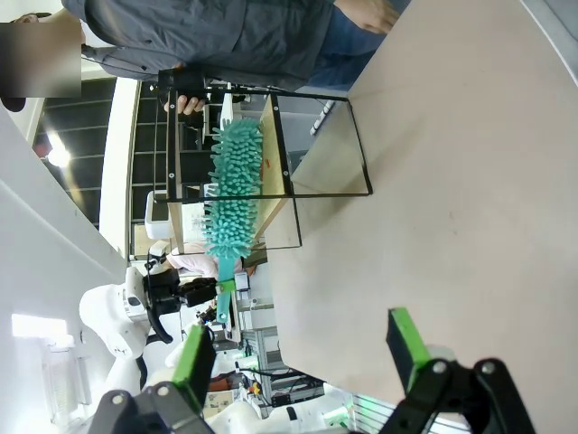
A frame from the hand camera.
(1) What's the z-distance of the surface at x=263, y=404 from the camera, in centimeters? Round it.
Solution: 235 cm
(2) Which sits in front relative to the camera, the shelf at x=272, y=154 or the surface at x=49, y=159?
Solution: the shelf at x=272, y=154
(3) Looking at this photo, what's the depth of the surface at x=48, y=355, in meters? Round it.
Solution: 2.09 m
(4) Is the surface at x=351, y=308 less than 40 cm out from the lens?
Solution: no
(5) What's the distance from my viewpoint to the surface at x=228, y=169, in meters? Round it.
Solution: 0.62 m
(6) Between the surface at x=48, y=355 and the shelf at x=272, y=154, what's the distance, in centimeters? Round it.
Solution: 286 cm
